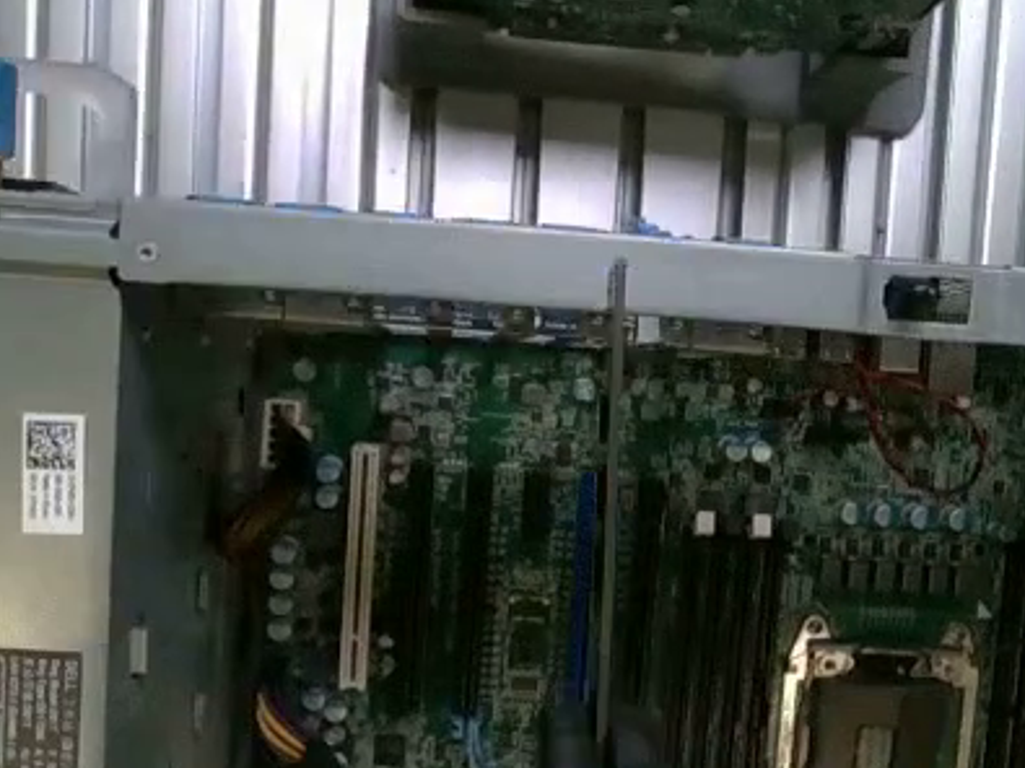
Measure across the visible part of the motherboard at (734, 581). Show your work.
Real size ~ 27.5 cm
Edge pixels: (263, 581), (1000, 581)
Size in pixels = 1000 - 263 = 737 px
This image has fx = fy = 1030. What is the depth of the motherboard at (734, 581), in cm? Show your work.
Distance = focal length * real size / size in pixels = 1030 * 27.5 / 737 = 38.4 cm
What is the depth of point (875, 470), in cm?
38.0
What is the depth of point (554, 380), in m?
0.37
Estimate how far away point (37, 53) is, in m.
0.37
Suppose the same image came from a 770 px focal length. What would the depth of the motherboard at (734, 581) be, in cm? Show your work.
Distance = focal length * real size / size in pixels = 770 * 27.5 / 737 = 28.7 cm
